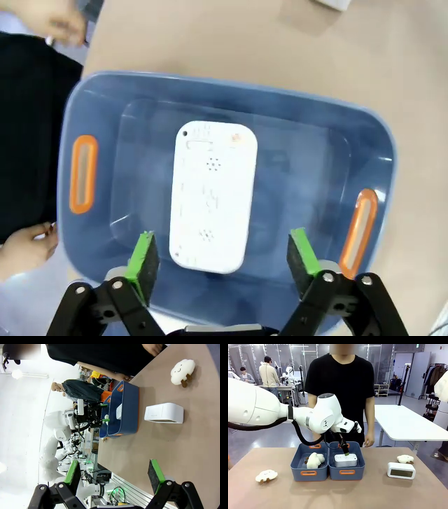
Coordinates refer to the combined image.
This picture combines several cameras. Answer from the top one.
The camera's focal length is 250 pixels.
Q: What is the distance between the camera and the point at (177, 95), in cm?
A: About 23.7 centimeters
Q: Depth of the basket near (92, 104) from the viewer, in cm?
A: About 22.0 centimeters
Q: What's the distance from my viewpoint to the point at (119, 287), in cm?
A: About 9.3 centimeters
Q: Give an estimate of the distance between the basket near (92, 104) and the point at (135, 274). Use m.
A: About 0.184 meters
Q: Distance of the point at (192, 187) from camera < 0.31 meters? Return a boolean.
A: True
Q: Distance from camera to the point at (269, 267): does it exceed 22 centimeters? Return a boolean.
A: True
